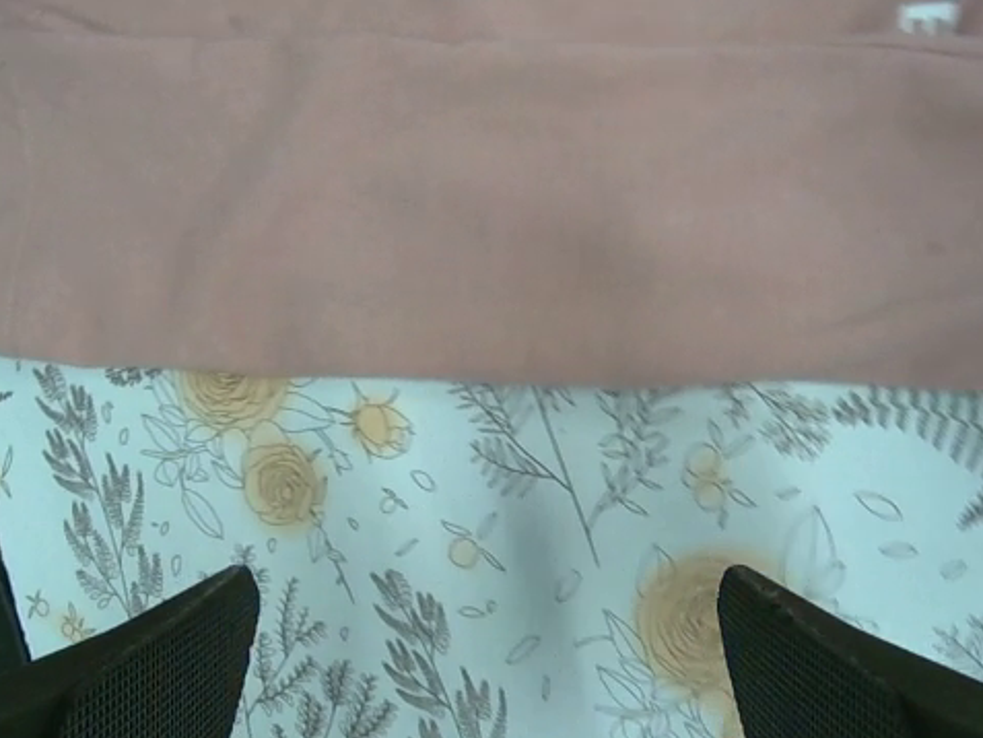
Q1. Lateral alignment with the pink cloth @ (435, 178): which direction should the gripper move?
A1. left

Q2. After the gripper moves 10 inches in its pointing direction, are the fingertips beyond the point level with the pink cloth @ (435, 178)?
A2. yes

